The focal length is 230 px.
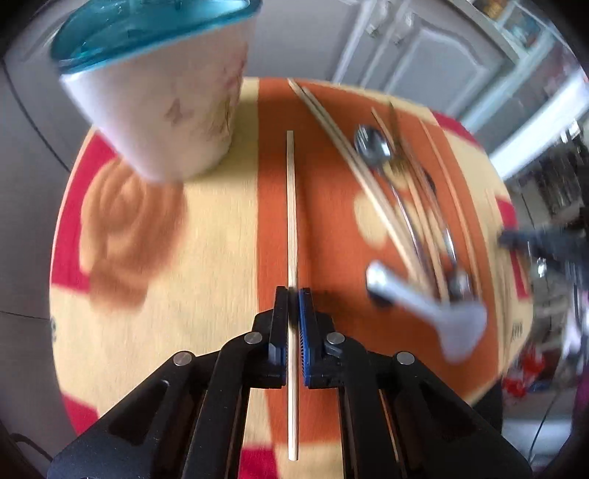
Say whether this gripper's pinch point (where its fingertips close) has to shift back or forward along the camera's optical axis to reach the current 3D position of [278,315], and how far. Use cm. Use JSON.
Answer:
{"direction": "back", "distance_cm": 4.1}

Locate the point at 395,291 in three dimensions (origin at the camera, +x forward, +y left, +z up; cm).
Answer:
(14.5, -7.3, -3.5)

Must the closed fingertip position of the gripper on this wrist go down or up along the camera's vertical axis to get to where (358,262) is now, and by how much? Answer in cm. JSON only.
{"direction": "up", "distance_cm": 1.9}

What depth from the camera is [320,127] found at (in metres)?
0.195

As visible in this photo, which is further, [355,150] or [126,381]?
[355,150]

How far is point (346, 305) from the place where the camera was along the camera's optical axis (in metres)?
0.144

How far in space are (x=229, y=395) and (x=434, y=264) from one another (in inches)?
7.20

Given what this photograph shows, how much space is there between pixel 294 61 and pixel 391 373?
1.785 feet

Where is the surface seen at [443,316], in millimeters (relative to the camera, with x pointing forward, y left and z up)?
(144, -121, -60)

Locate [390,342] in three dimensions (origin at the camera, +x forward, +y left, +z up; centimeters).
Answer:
(14.0, -7.1, -7.3)

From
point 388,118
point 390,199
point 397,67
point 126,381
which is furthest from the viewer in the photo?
point 397,67

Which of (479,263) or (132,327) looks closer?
(132,327)

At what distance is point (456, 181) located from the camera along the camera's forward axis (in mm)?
217

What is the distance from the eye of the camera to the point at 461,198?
0.209 meters

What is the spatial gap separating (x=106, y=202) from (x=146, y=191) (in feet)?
0.129

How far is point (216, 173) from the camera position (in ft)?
0.523

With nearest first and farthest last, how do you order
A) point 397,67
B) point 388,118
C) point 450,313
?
point 450,313 → point 388,118 → point 397,67

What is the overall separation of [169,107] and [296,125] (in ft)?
0.435

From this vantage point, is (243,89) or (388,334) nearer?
(388,334)

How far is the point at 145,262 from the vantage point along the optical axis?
128 millimetres

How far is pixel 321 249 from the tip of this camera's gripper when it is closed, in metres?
0.043

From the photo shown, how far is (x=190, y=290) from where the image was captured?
129mm

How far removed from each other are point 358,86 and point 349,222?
0.511m

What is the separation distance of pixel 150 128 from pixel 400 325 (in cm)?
20.1

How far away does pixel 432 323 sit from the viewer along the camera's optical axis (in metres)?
0.148

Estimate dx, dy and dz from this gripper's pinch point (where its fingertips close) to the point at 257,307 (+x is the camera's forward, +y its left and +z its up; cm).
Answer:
(0.3, 2.0, -0.6)

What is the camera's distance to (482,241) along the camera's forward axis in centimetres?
19.5
